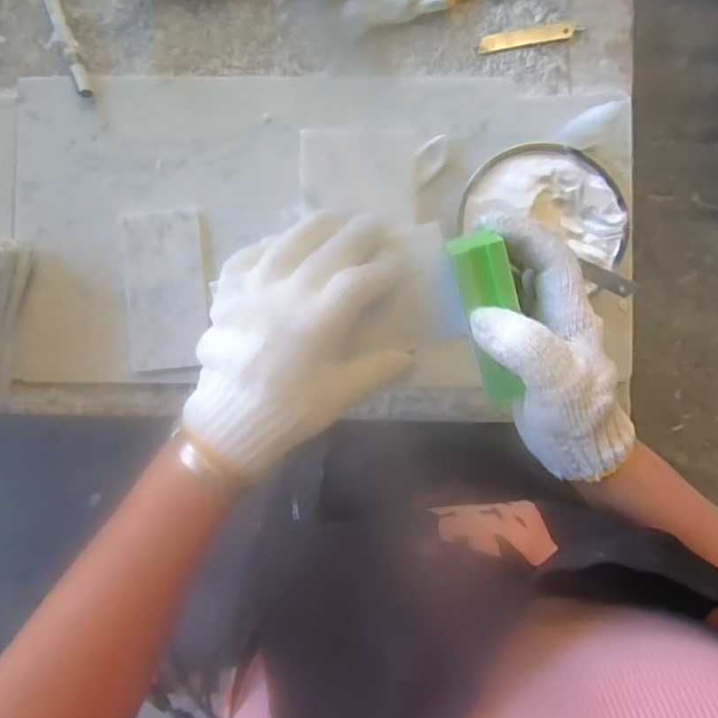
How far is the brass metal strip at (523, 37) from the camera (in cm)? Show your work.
Endpoints: (477, 47), (581, 28)
Actual span ~ 10.4 cm
Span in the image = sqrt((581 - 477)**2 + (47 - 28)**2) = 106 px
Focal length ~ 510 px
Distance = focal length * actual span / span in the image = 510 * 10.4 / 106 = 50.0 cm
